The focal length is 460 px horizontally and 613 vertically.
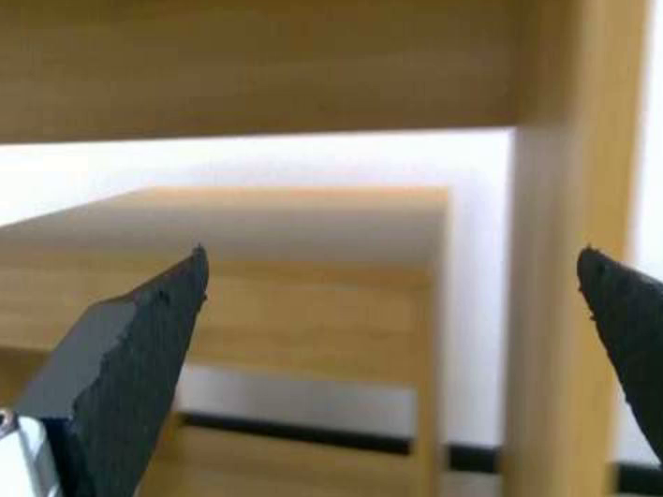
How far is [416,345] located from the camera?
1.355ft

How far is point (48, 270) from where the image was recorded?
51.0cm

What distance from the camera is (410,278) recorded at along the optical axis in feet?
1.334

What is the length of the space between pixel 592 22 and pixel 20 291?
576 millimetres

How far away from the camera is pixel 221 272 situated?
46.0cm

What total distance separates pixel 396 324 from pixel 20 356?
0.447 metres

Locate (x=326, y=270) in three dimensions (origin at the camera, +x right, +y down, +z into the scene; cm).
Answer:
(-0.4, 1.6, 42.8)

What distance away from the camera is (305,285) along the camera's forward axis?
43.6 centimetres

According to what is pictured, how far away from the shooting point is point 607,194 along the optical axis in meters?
0.181

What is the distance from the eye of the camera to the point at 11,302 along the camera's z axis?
20.78 inches

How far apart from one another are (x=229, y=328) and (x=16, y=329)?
0.264 m

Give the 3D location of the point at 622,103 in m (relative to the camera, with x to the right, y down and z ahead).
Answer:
(0.117, -0.044, 0.176)

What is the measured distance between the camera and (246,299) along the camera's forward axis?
17.93 inches

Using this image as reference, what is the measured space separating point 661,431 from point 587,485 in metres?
0.129

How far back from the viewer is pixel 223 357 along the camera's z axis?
468 millimetres

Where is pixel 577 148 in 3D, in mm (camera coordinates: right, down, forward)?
(105, -32, 188)
